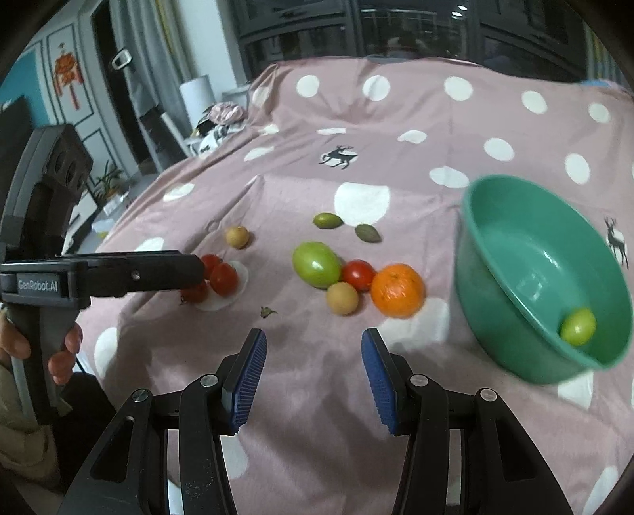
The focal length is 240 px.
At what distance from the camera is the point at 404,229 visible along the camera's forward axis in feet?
0.829

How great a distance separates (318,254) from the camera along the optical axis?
0.698 ft

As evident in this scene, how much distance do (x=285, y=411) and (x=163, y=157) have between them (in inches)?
63.08

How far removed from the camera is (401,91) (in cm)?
44.0

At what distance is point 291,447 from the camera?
11.4 centimetres

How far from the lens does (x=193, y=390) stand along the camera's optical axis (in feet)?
0.226

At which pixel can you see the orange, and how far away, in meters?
(397, 290), 0.177 meters

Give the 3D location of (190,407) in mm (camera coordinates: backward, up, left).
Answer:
(-61, -43, 39)

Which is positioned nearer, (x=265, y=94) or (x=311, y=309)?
(x=311, y=309)

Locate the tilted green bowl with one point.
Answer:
(534, 258)

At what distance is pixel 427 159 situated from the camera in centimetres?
38.0

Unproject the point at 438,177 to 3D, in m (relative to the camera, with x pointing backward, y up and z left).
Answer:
(-0.337, 0.151, -0.199)

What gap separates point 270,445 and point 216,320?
0.137 meters

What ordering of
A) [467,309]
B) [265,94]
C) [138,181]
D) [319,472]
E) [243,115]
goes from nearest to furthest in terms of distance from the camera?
[319,472] < [467,309] < [265,94] < [243,115] < [138,181]

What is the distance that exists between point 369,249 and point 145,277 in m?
0.210

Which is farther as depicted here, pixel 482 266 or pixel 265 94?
pixel 265 94

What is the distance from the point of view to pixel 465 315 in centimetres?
16.1

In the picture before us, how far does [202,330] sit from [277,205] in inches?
7.59

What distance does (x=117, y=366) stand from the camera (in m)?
0.170
